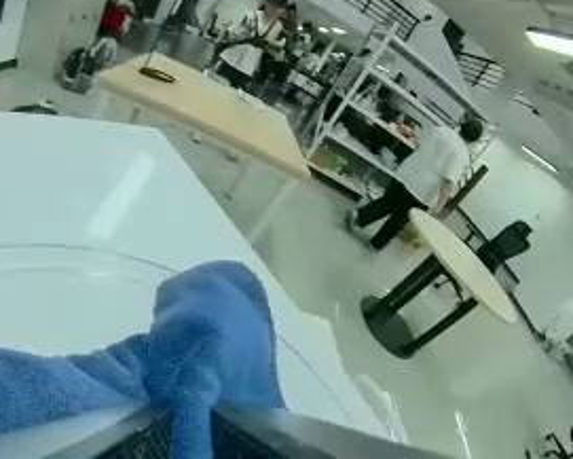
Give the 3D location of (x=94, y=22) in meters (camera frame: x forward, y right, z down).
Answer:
(2.588, -1.863, -2.238)

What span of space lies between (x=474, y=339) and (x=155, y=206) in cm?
403.9

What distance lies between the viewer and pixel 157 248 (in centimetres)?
18.8

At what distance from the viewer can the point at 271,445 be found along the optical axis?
0.239ft

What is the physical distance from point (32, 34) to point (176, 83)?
206.3 cm

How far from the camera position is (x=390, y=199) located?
322.2cm

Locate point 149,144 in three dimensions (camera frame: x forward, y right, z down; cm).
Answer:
(27.8, -12.7, -8.3)

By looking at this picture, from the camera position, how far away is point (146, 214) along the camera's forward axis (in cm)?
20.6

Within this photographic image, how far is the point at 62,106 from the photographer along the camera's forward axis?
6.763 ft

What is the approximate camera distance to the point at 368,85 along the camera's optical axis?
3.59 m

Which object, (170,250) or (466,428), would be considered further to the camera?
(466,428)

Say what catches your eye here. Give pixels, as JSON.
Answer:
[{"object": "plate", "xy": [32, 297]}]

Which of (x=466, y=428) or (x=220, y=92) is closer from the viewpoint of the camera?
(x=220, y=92)

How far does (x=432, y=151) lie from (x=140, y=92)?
8.369ft

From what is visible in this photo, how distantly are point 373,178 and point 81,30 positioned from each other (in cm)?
399.9

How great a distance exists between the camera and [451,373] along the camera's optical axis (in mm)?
2560

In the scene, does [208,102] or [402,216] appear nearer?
[208,102]

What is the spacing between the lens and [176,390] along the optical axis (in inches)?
3.73
